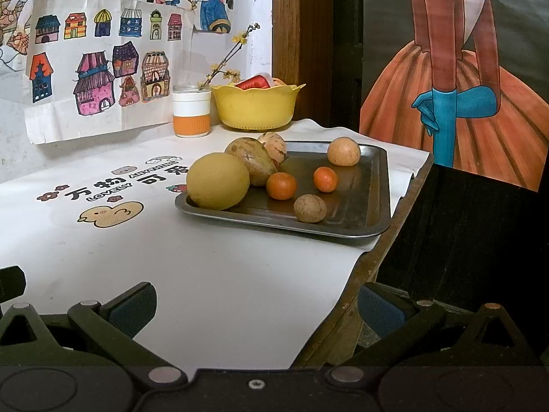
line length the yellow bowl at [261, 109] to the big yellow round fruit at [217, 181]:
14.8 inches
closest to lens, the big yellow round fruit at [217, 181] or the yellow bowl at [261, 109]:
the big yellow round fruit
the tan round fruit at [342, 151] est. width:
1.8 inches
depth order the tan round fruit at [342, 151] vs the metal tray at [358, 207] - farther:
the tan round fruit
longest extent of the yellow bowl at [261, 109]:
6.6 inches
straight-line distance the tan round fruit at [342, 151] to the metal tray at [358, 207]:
5.4 inches
